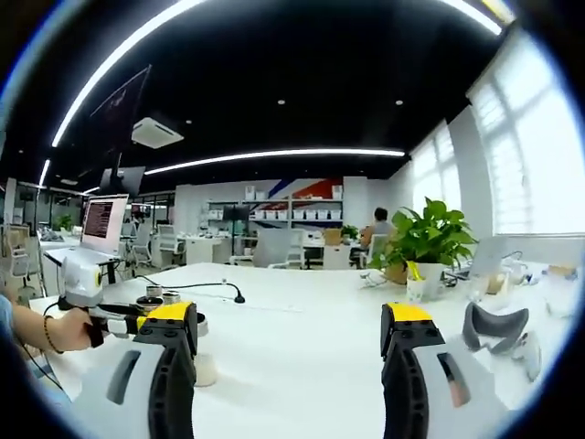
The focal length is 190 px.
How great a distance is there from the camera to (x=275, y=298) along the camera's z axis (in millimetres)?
650

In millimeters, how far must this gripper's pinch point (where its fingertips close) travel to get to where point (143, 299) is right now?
292

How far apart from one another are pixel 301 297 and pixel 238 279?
1.217 feet

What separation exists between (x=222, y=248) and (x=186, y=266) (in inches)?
125.53

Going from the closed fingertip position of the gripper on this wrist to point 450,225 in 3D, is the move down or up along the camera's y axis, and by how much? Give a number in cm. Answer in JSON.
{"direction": "up", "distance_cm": 3.4}

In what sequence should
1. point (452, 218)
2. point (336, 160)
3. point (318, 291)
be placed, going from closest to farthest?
point (452, 218) → point (318, 291) → point (336, 160)

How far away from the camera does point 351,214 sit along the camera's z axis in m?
5.064

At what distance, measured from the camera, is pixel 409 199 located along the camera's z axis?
376.7 centimetres

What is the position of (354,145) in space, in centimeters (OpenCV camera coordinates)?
(126.1, -145.9, 352.2)

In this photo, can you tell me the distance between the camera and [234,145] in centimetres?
353.4

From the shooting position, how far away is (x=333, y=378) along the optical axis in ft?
0.766

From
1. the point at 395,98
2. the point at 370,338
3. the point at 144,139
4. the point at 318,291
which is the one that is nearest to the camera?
the point at 370,338

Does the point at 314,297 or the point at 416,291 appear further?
the point at 314,297

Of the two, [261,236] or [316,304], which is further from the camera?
[261,236]

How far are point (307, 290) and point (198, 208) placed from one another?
16.689 feet

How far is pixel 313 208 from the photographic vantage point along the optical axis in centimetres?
525.8

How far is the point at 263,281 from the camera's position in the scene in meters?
0.900

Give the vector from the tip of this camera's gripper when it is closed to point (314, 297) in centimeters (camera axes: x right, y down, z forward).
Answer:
(7.6, 23.3, 53.6)

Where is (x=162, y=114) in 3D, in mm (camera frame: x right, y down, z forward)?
(-1942, -1573, 2121)

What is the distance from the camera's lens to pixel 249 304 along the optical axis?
58.7 cm

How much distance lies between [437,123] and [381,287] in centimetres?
314.8

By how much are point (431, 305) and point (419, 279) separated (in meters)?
0.106

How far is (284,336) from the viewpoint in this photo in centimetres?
39.1

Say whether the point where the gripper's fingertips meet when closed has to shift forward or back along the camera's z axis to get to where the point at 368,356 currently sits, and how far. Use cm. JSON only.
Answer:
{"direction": "forward", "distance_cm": 15.6}

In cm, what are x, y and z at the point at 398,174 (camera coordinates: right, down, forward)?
(278.4, -115.4, 433.7)

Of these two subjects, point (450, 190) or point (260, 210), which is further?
point (260, 210)

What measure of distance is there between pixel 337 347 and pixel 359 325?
125 millimetres
